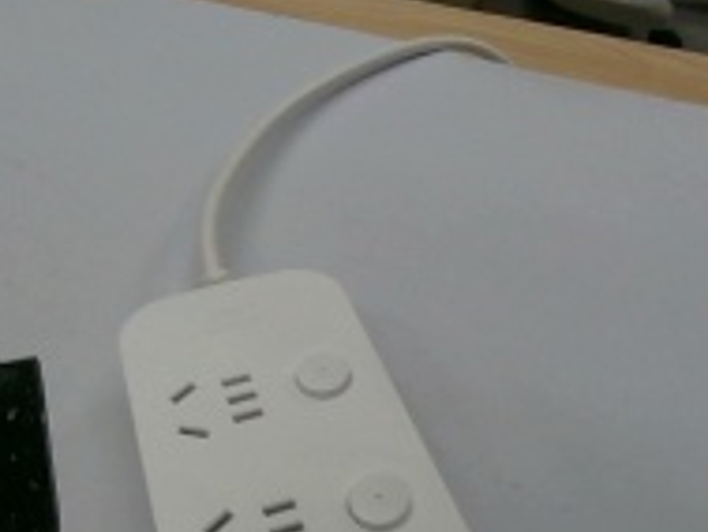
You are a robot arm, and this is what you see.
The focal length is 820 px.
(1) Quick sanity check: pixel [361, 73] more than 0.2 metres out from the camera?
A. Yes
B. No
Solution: A. Yes
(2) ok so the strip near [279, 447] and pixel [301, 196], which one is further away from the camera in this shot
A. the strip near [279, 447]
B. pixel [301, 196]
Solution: B. pixel [301, 196]
